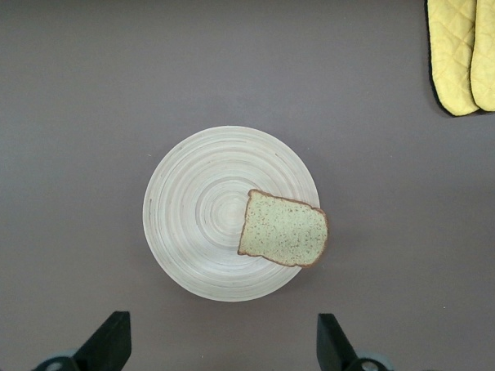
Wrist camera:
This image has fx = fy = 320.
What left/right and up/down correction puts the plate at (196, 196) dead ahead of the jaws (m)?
left by 0.076 metres; up by 0.033 metres

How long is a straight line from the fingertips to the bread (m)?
around 0.370 metres

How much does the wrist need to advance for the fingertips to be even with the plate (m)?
around 0.398 metres

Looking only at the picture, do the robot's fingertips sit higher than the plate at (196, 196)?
no

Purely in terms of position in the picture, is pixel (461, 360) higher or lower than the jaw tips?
lower

